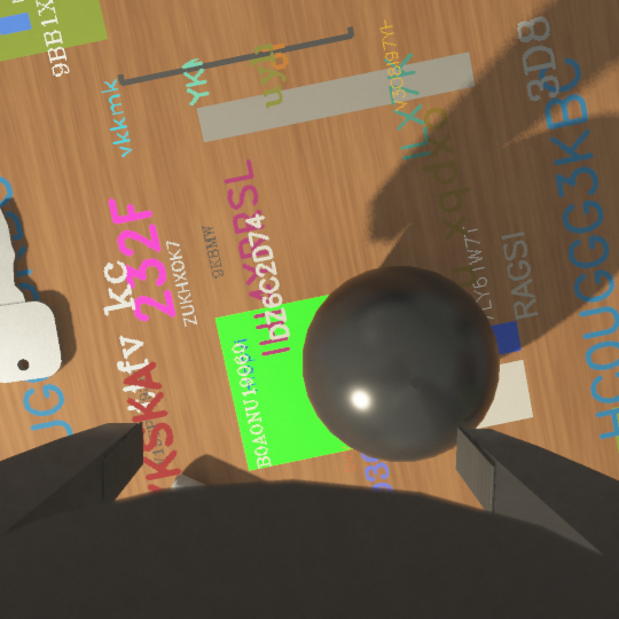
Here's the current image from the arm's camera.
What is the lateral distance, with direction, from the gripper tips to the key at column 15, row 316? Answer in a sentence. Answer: It comes to 0.094 meters to the left.
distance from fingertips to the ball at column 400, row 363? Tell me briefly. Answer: About 0.034 meters from the ball at column 400, row 363.
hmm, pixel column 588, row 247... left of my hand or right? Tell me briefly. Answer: Right, as far as I can tell.
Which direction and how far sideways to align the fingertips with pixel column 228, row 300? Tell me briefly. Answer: Looks like 0.024 meters to the left.
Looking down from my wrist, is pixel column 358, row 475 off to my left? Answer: no
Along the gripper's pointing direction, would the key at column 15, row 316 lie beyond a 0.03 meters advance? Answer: yes
